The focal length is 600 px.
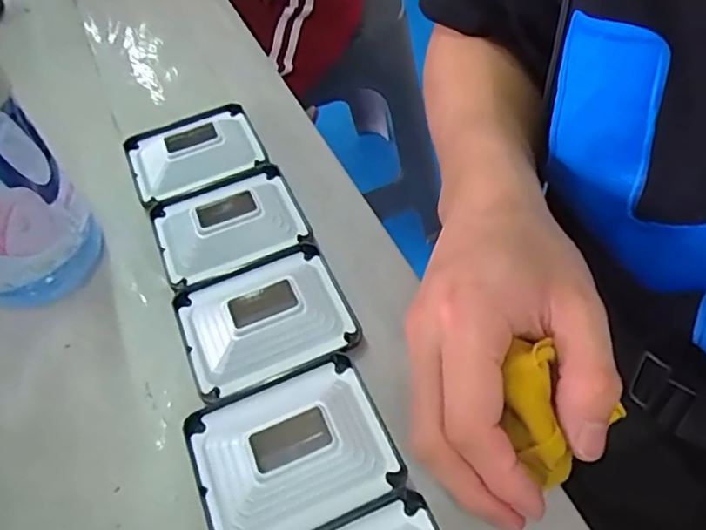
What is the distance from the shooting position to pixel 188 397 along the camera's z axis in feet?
0.903

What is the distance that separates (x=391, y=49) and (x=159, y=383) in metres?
0.777

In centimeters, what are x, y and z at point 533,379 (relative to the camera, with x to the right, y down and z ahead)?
(6.2, 4.0, 20.8)

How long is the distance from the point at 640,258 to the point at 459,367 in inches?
5.32

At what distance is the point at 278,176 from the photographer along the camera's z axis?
36.1 cm

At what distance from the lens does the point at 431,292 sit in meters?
0.234

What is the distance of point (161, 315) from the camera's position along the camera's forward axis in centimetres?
30.8

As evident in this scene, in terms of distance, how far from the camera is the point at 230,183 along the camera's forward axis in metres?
0.355

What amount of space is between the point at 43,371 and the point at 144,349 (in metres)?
0.049

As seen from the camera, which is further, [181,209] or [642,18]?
[181,209]

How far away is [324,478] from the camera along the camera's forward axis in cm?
24.2

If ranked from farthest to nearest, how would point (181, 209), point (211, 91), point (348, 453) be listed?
point (211, 91) > point (181, 209) > point (348, 453)

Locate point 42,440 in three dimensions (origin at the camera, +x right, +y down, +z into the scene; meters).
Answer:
(-0.143, 0.081, 0.275)

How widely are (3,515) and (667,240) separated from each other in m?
0.314

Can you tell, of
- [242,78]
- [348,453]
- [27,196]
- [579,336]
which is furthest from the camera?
[242,78]

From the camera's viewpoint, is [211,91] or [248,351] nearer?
[248,351]

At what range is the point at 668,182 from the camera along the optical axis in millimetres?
256

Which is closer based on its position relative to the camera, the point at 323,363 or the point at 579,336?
the point at 579,336

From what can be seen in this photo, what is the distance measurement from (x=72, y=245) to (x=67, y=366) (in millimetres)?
62

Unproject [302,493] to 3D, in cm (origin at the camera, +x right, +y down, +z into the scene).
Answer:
(-2.0, 9.1, 23.9)

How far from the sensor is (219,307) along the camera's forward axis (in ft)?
0.963

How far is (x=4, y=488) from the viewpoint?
0.260 m

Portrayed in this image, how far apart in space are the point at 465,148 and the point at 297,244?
0.102m
